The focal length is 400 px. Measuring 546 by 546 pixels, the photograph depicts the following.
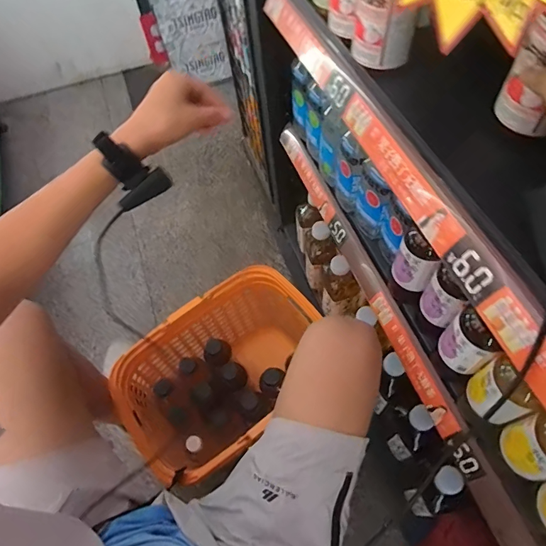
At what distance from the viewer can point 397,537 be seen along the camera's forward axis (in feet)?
2.557

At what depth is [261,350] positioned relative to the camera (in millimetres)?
1027

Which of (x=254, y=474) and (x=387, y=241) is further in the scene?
(x=387, y=241)

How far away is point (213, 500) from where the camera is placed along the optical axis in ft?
1.899

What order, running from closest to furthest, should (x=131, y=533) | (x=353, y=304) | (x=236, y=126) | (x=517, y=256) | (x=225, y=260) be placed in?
(x=517, y=256) < (x=131, y=533) < (x=353, y=304) < (x=225, y=260) < (x=236, y=126)

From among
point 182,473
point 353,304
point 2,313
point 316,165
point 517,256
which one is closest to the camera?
point 517,256

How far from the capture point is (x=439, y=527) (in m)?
0.715

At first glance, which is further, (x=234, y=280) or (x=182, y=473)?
(x=234, y=280)

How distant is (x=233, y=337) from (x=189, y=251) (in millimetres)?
368

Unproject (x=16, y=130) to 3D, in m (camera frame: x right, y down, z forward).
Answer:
(-1.041, -0.579, 1.628)

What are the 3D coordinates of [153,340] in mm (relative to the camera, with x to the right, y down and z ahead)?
(-252, 142, 845)

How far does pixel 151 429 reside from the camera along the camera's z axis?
32.87 inches

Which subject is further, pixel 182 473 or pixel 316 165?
pixel 316 165

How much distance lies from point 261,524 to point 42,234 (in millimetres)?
431

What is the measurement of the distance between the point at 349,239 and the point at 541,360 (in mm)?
411

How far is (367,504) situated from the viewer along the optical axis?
819mm

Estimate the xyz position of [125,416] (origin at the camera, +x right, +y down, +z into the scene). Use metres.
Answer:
(-0.297, 0.289, 0.808)

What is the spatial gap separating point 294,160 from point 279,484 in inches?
23.26

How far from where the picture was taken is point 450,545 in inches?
27.30

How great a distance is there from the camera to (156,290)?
1.176 meters

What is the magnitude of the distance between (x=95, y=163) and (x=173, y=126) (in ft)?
0.329

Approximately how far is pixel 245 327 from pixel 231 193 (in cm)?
62.0

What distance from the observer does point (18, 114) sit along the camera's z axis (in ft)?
5.362
